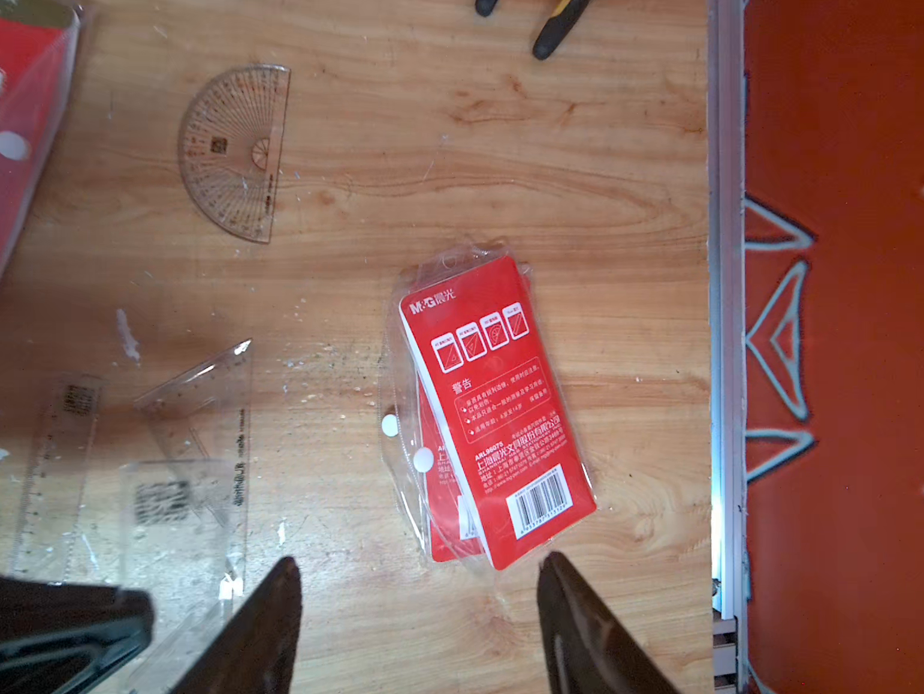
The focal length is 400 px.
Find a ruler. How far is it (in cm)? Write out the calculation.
Position in the image: (42, 544)
Endpoints: (27, 471), (84, 481)
Span in the image = sqrt((84 - 27)^2 + (481 - 471)^2) = 58 px
Real span: about 3.0 cm
Distance from the camera = focal length * real span / span in the image = 400 * 3.0 / 58 = 20.7 cm
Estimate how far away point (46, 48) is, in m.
0.221
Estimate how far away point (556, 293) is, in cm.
26.6
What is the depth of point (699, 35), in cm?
28.0
